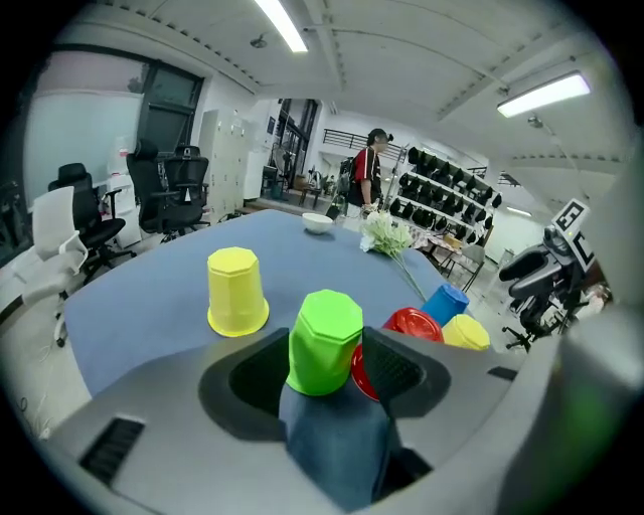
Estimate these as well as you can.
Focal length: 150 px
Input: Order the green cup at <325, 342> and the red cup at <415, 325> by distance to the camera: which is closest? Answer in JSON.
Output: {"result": "green cup"}
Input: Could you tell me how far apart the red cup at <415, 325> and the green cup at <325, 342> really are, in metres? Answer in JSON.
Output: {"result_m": 0.078}
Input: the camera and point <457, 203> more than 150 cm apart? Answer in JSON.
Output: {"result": true}
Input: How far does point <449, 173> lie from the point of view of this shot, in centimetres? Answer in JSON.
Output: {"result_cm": 185.6}
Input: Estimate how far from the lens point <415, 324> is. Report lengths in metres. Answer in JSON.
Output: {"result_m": 0.110}
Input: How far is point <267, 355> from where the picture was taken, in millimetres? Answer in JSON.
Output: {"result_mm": 63}
